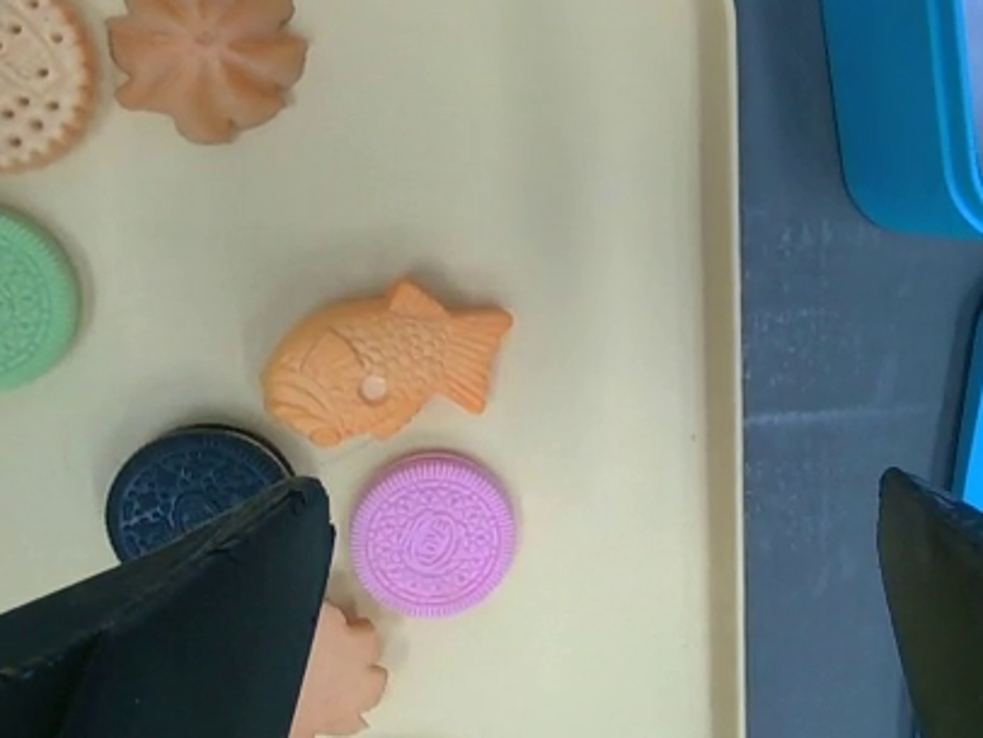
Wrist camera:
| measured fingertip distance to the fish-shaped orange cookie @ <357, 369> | 103 mm |
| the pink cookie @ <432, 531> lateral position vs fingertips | Left by 45 mm |
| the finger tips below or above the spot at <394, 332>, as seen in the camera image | Below |
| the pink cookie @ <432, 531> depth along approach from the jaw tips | 50 mm |
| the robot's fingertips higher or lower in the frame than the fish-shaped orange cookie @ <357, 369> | Lower |
